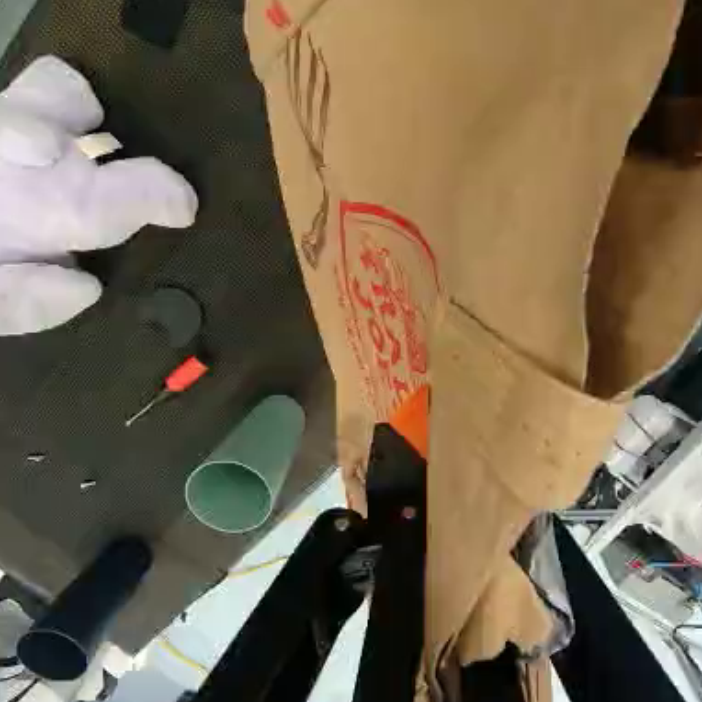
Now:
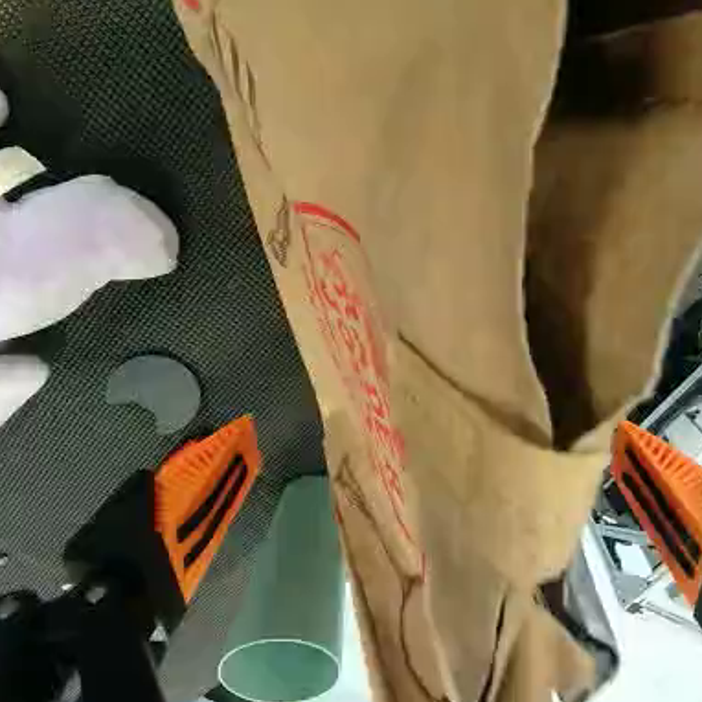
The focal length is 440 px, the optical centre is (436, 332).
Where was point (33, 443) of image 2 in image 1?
[81, 355]
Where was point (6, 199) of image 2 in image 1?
[97, 160]
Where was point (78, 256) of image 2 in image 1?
[133, 199]
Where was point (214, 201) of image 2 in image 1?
[222, 180]
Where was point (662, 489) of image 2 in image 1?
moved
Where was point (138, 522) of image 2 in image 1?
moved
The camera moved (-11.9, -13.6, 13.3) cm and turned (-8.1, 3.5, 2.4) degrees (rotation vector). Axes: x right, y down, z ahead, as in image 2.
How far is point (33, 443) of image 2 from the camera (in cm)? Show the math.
Match in image 1: (81, 355)
Lens distortion: small
Corrected for the turn = (81, 355) rotated by (8.1, -3.5, -2.4) degrees = (34, 309)
Shift in y = 309 - 443 = -134 px
Pixels from centre = 309 - 332 = -23 px
Depth = (focal length × move down - pixels from centre × move ahead) / shift = (440 × (-13.6) - (-23) × 13.3) / (-134) = (-5984 - (-305.9)) / (-134) = -5678.1 / (-134) = 42.4 cm
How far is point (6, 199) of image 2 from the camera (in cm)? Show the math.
Match in image 1: (97, 160)
Lens distortion: too large to triangulate
Estimated depth ≈ 25.8 cm
